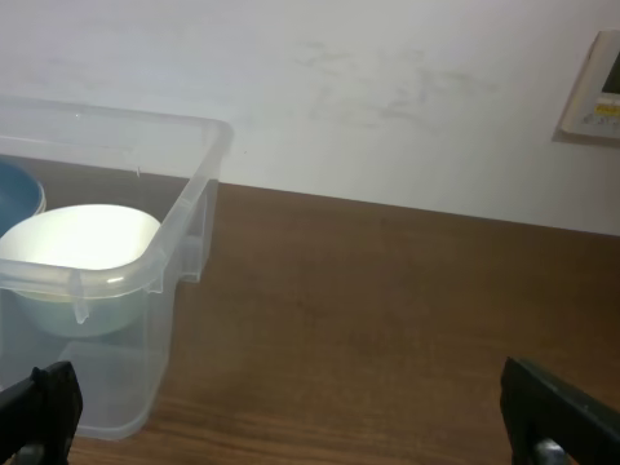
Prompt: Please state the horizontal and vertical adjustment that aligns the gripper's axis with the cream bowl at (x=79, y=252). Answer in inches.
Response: 6.6 inches left, then 3.5 inches down

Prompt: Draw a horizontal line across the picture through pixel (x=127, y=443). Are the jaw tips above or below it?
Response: above

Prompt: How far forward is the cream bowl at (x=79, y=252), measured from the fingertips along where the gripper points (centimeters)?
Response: approximately 23.4 centimeters

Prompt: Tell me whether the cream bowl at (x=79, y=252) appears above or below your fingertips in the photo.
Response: above

